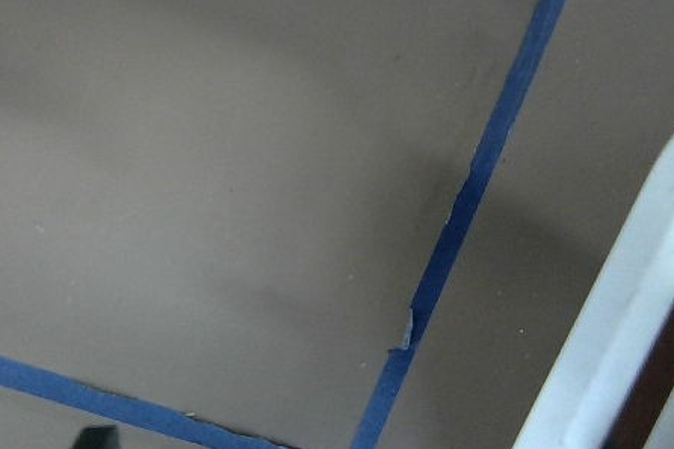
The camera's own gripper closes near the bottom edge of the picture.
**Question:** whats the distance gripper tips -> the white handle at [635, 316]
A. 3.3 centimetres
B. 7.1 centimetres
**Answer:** B

